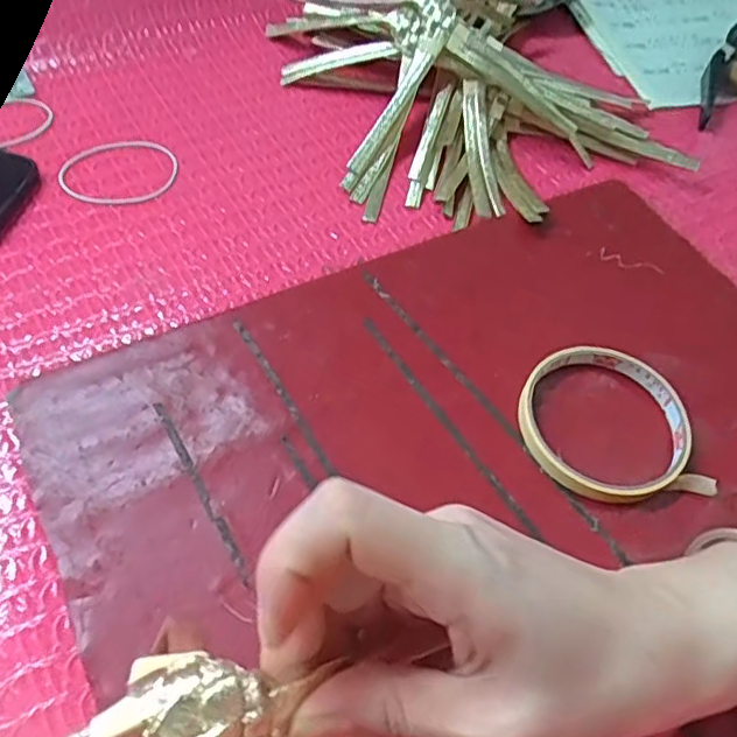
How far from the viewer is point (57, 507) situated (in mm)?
301

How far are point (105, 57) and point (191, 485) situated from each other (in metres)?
0.38

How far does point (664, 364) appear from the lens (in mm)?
374

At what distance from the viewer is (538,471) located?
0.34 m

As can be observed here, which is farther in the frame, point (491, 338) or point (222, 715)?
point (491, 338)

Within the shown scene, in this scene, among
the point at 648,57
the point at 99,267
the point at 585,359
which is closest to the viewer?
the point at 585,359

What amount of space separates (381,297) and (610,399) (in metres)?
0.13

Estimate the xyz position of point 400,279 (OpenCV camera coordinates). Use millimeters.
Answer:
(18, -51, 399)

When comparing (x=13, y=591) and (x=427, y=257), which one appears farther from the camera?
(x=427, y=257)

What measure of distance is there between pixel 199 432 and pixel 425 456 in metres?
0.11

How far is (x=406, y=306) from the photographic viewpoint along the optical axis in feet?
1.28

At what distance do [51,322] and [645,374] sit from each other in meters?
0.32

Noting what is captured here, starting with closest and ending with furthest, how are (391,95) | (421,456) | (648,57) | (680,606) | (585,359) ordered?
(680,606), (421,456), (585,359), (391,95), (648,57)

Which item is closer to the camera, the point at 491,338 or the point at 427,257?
the point at 491,338

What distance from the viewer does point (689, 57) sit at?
598mm

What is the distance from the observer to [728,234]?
0.48m

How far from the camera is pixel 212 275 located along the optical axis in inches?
16.37

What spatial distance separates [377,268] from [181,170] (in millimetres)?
161

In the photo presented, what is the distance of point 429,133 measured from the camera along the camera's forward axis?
0.49 m

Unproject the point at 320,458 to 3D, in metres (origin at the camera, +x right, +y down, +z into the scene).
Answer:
(-0.022, 0.042, 0.328)

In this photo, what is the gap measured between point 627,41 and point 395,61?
228 millimetres

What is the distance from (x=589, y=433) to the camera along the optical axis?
13.71 inches

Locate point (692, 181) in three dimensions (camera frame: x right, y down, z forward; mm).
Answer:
(230, -133, 502)
